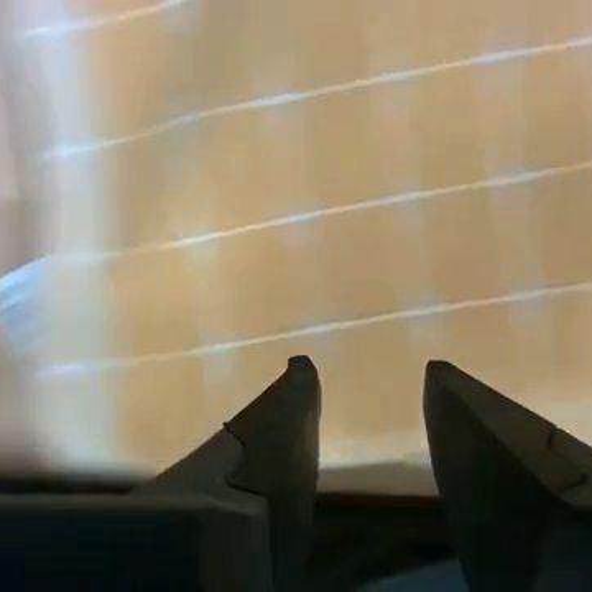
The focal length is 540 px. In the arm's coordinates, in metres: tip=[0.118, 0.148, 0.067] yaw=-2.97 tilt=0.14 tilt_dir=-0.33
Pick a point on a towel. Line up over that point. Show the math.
Towel: pixel (474, 214)
Spot straight below the gripper: (396, 289)
Offset right in the image ≈ 0.024 m
Offset up in the image ≈ 0.025 m
Image right, in the arm's axes = (cos(yaw), sin(yaw)) = (cos(-2.97), sin(-2.97)) = (-0.985, -0.171)
Image up, in the arm's axes = (-sin(yaw), cos(yaw)) = (0.171, -0.985)
Move = offset right × image right + offset up × image up = 0.024 × (-0.985, -0.171) + 0.025 × (0.171, -0.985) = (-0.019, -0.029) m
Target = tip + move = (0.118, 0.148) + (-0.019, -0.029) = (0.099, 0.119) m
Length of the move = √((-0.019)² + (-0.029)²) = 0.035 m
Lined up before the move (within 0.02 m)? 0.035 ≥ 0.02, so no
